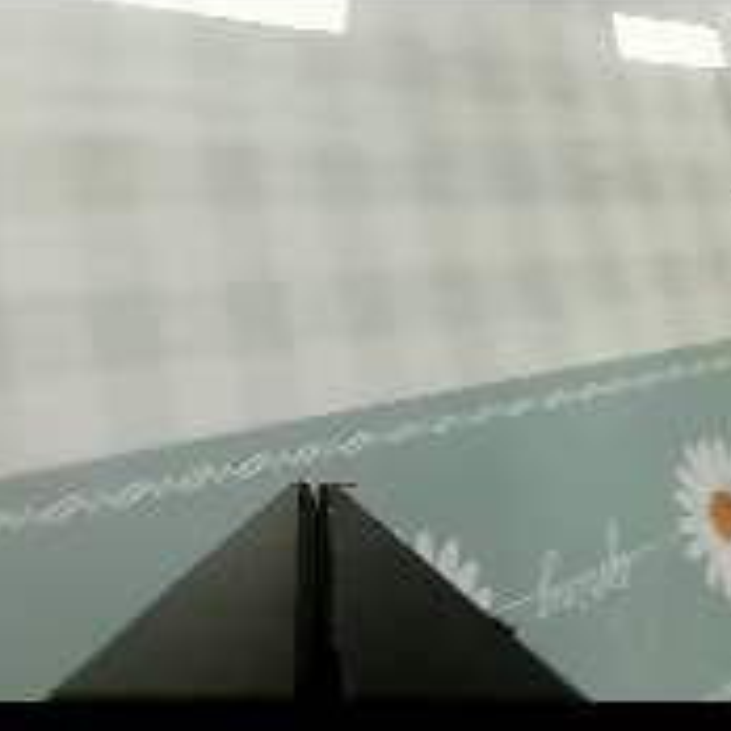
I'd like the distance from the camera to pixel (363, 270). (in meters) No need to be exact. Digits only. 0.60
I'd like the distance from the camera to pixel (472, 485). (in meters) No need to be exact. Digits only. 0.61
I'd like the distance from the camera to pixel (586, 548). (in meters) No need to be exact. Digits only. 0.66
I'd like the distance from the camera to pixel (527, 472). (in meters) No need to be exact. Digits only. 0.64
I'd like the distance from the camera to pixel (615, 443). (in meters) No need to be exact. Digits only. 0.71
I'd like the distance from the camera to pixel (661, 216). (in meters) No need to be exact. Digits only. 0.81
